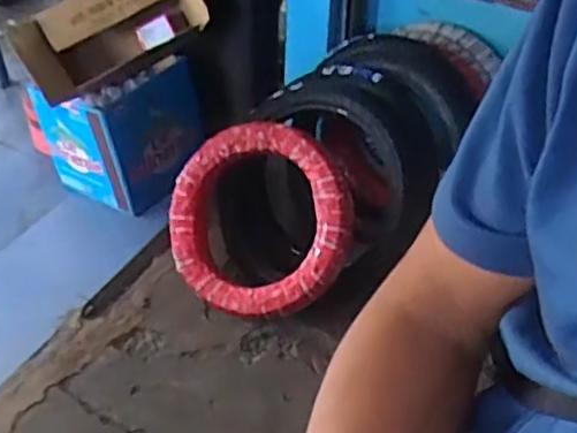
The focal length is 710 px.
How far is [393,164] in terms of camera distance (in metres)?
1.69

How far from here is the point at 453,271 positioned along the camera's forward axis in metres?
0.41

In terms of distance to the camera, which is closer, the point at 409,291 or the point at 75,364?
the point at 409,291

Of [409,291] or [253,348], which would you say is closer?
[409,291]

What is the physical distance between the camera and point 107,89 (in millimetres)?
1898

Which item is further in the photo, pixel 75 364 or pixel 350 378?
pixel 75 364

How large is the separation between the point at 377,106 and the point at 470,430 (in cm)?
136.8

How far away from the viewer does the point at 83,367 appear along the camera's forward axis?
176.7cm

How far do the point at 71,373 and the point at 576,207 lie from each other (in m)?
1.65

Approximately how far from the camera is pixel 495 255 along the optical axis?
1.219 ft

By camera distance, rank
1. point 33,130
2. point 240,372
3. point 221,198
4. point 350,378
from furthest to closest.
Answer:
1. point 33,130
2. point 221,198
3. point 240,372
4. point 350,378

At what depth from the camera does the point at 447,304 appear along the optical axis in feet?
1.35

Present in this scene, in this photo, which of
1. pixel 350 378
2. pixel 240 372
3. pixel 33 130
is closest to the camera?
pixel 350 378

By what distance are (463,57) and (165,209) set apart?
1.00 m

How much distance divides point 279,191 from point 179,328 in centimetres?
46.9

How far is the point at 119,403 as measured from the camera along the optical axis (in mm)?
1674

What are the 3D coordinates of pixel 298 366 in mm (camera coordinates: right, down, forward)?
(26, 374, 1782)

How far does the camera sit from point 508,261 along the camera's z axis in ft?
1.22

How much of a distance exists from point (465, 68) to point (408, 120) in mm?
229

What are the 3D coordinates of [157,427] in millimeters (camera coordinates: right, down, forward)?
(-299, 481, 1616)

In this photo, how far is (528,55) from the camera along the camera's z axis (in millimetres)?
333

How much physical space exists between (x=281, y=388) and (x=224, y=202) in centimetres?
51.2

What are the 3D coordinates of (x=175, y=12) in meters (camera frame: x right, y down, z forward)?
(-0.307, -0.556, 1.932)
